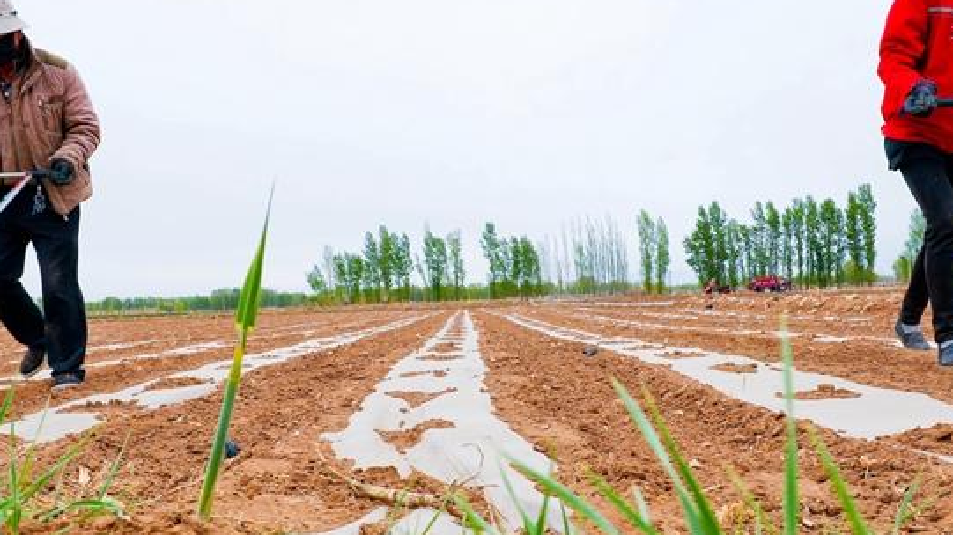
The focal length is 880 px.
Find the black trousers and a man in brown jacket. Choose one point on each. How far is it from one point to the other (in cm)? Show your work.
Black trousers: at (941, 227), depth ≈ 321.4 cm
Man in brown jacket: at (22, 139), depth ≈ 340.1 cm
Gap across the image ≈ 349.1 cm
Depth gap = 340.1 - 321.4 = 18.7 cm
Distance = √(gap across the image² + depth gap²) = √(349.1² + 18.7²) = 349.6 cm
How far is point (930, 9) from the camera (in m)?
3.172
